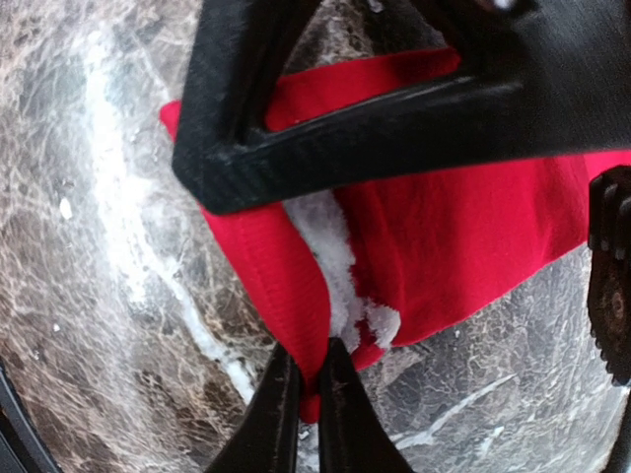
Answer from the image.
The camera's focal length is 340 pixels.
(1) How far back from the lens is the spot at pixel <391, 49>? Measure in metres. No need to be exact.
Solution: Roughly 0.09 m from the viewpoint.
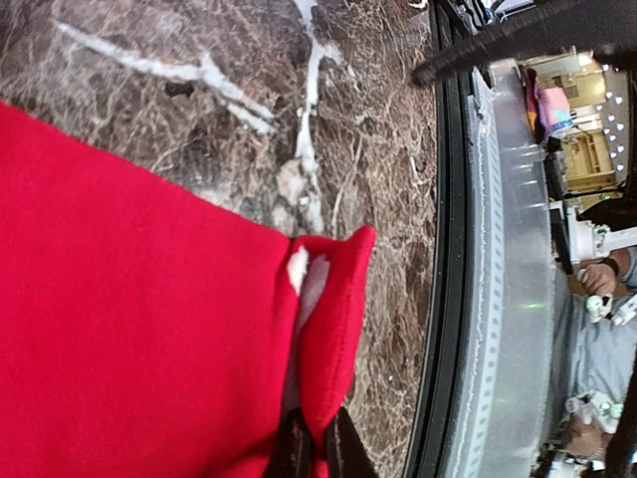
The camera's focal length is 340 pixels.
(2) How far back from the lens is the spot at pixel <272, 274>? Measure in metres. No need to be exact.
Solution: Roughly 0.09 m from the viewpoint.
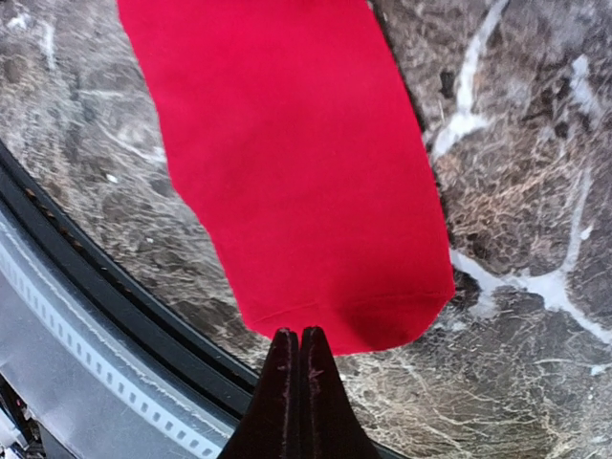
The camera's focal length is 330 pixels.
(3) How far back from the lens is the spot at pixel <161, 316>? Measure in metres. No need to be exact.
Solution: Roughly 0.15 m from the viewpoint.
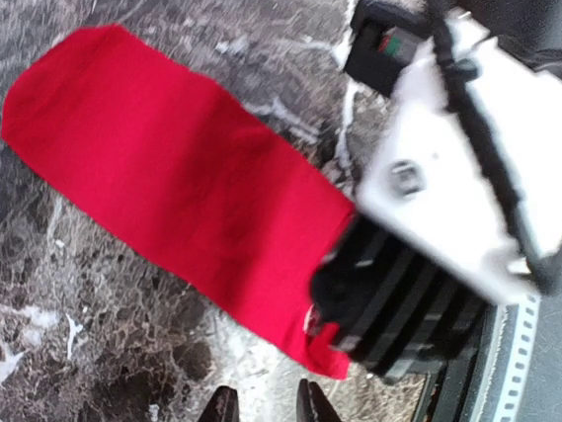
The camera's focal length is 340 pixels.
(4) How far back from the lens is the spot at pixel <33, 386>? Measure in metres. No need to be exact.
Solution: Roughly 0.10 m from the viewpoint.
